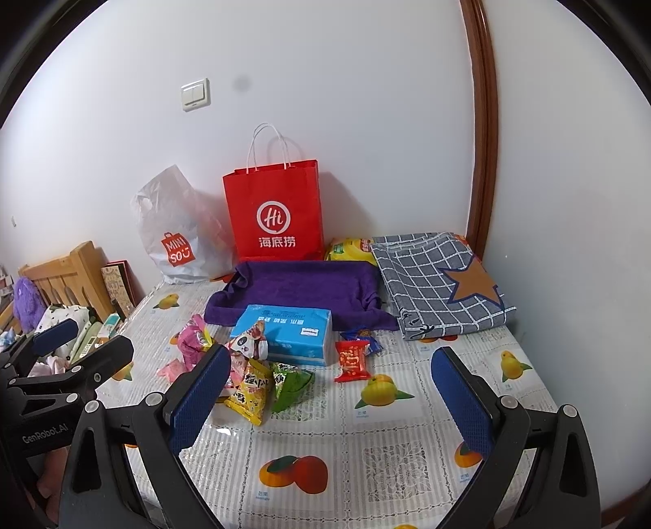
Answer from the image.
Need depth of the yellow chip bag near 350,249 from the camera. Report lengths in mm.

Close to 651 millimeters.

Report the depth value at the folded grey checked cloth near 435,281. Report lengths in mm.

Depth: 535 millimeters.

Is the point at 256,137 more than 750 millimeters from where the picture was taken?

No

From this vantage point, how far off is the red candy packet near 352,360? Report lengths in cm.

The red candy packet near 352,360 sits about 36 centimeters away.

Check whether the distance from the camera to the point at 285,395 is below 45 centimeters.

Yes

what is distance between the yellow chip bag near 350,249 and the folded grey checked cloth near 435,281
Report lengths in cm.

It comes to 23 centimeters.

